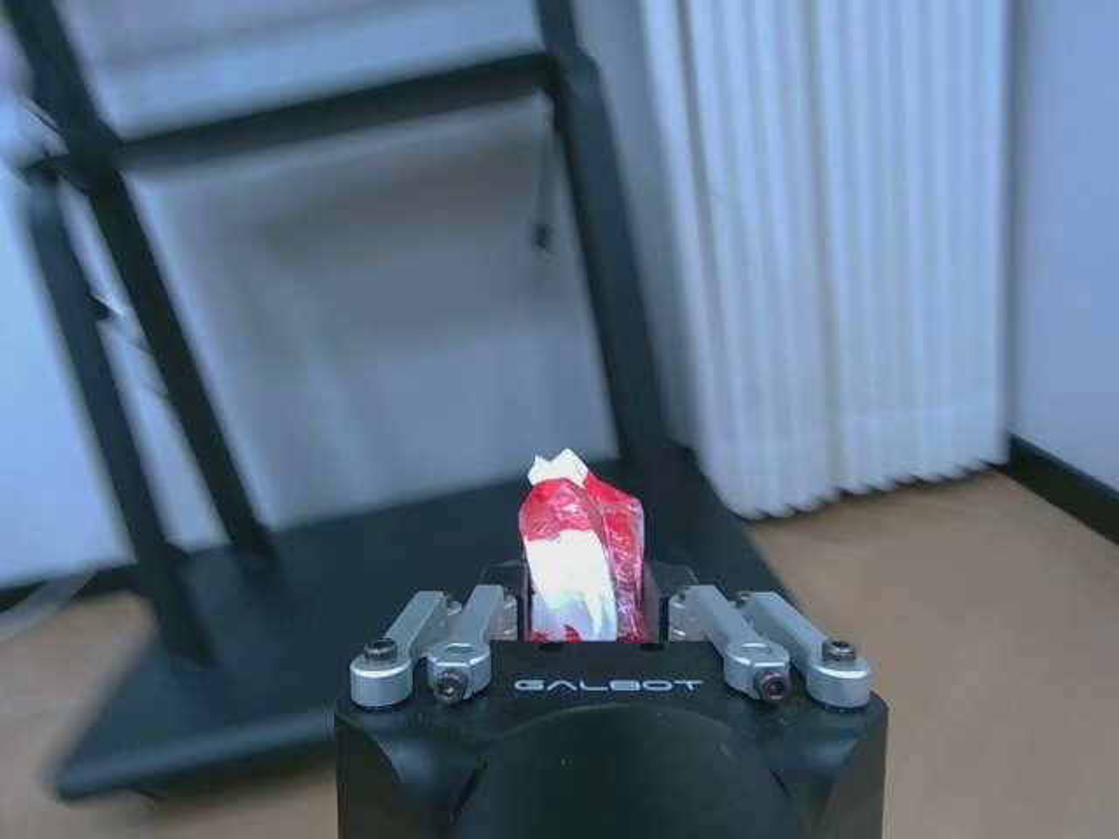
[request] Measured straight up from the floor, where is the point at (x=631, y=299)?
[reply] 36.2 cm
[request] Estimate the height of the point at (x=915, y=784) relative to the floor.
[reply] 0.0 cm
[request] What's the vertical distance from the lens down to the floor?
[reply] 51.1 cm
